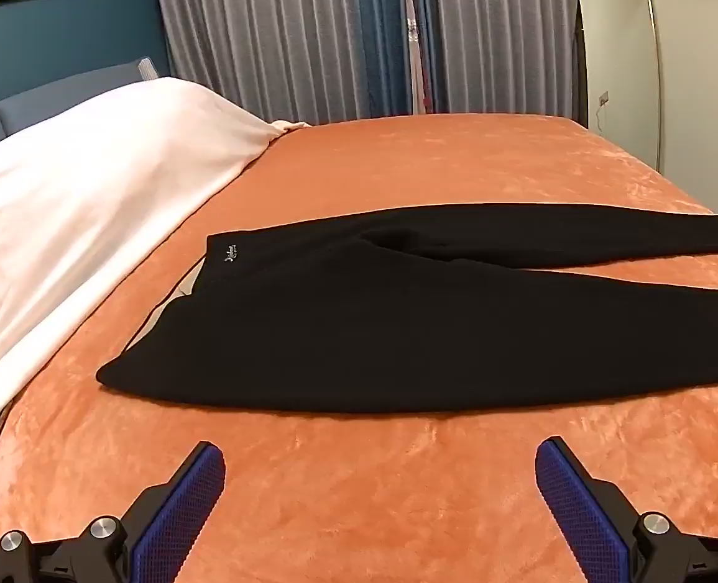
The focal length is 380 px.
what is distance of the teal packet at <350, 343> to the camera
I can't spot any teal packet.
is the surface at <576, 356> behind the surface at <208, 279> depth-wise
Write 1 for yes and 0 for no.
0
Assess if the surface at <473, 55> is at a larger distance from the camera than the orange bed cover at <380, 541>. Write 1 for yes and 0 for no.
1
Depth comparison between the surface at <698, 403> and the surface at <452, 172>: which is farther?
The surface at <452, 172> is further away.
